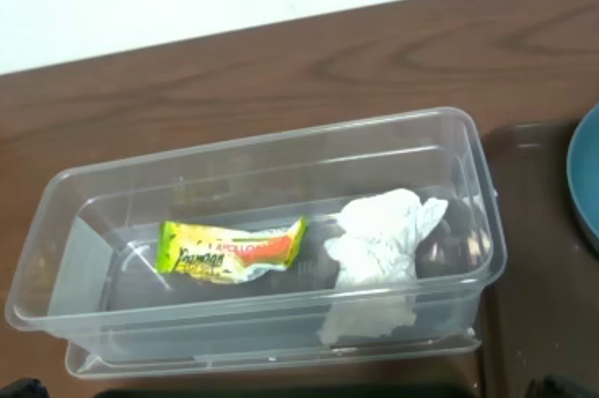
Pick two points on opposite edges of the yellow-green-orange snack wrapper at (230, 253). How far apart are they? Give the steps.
Physical size ~ 4.5 cm
Endpoints: (230, 229), (232, 283)
Size in the image = sqrt((232 - 230)**2 + (283 - 229)**2) = 54 px
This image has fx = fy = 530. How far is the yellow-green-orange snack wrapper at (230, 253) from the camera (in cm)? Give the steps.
Depth = focal length * physical size / size in the image = 530 * 4.5 / 54 = 44.2 cm
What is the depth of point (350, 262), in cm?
38.5
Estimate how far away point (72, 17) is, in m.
0.65
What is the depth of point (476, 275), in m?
0.28
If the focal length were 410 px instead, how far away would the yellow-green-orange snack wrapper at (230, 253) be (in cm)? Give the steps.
Depth = focal length * physical size / size in the image = 410 * 4.5 / 54 = 34.2 cm
